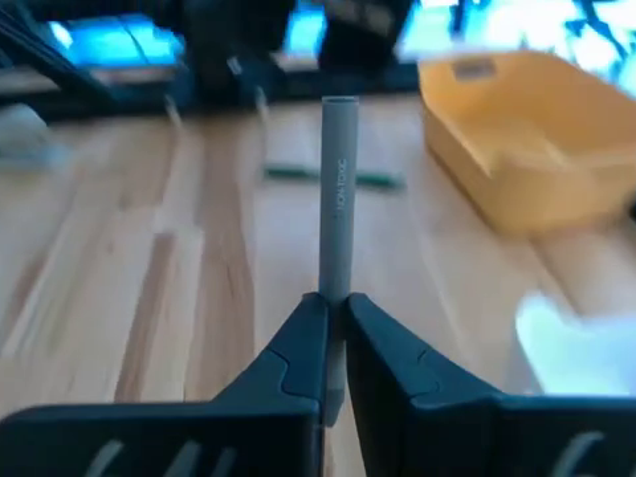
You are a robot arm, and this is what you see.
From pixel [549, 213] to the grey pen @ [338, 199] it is 29.8 cm.
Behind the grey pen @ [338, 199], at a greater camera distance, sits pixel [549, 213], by 24.2 cm.
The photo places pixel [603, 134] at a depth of 38.8 cm.
